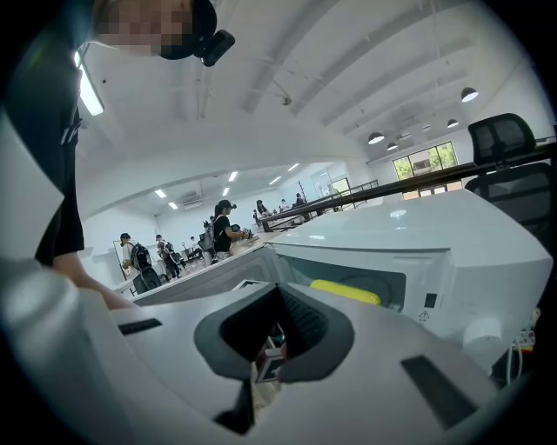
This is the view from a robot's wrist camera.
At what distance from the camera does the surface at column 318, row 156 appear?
approximately 3.746 metres
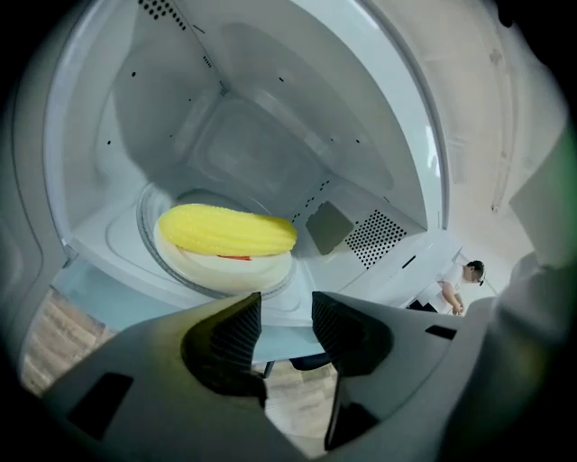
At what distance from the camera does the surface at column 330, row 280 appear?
approximately 0.173 metres
